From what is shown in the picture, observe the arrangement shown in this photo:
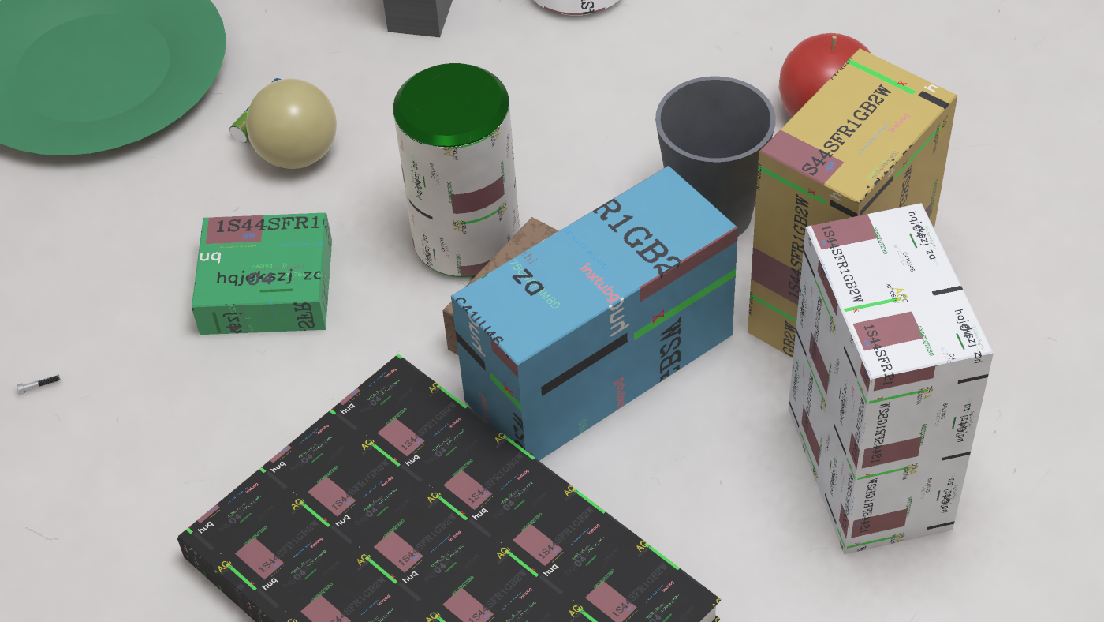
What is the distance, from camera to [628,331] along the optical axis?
40.53 inches

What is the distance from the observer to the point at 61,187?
47.45 inches

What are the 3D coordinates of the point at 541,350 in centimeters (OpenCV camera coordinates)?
(-0.6, 2.0, 98.5)

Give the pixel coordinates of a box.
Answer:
(842, 174)

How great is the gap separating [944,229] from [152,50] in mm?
539

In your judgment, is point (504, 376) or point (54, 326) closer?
point (504, 376)

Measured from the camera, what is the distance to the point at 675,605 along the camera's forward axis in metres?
0.97

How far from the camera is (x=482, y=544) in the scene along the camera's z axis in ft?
3.28

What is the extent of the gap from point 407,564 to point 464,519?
4.0cm

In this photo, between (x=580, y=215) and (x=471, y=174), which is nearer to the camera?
(x=471, y=174)

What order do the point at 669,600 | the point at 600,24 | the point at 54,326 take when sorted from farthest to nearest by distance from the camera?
the point at 600,24 → the point at 54,326 → the point at 669,600

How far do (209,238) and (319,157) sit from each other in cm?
9.7

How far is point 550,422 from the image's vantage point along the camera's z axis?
1038 mm

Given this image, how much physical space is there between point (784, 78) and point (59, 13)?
0.50m

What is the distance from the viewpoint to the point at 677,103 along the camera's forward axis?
1.12m

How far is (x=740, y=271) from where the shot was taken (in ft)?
3.73

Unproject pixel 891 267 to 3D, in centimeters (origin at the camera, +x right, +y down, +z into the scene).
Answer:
(16.7, -2.2, 93.0)

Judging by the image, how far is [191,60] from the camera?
4.129ft
